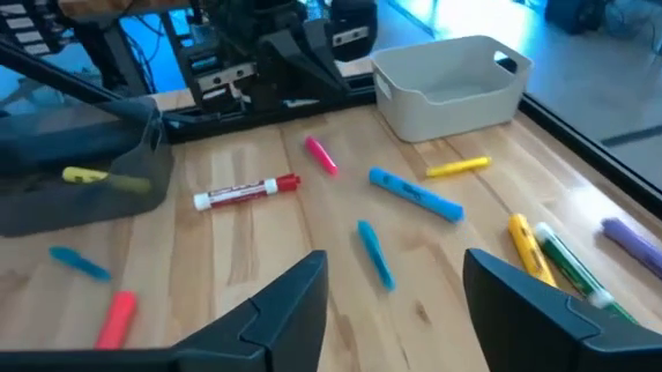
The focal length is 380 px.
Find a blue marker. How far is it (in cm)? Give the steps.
Location: (394, 184)
Opposite edges: (369, 171), (463, 217)
Size in pixels = sqrt((463 - 369)**2 + (217 - 171)**2) = 105 px
True size ~ 12.1 cm
Depth = focal length * true size / size in pixels = 380 * 12.1 / 105 = 43.8 cm
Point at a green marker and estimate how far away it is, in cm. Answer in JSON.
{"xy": [592, 289], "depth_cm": 31.7}
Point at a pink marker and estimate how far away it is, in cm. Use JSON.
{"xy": [317, 150], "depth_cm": 49.7}
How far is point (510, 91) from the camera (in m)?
0.498
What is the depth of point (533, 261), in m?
0.340
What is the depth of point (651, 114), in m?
2.052
